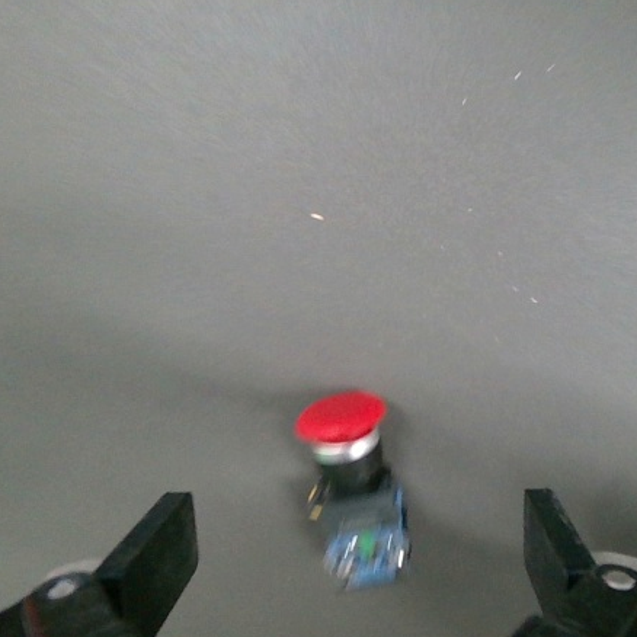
Input: remaining gripper advance to the red-capped button?
Output: About 0.074 meters, forward only.
Input: To point the jaws dead-on at the red-capped button, how much should they move horizontally and vertically in the gripper frame?
Output: 0.014 meters to the left and 0.012 meters up to line up with the red-capped button.
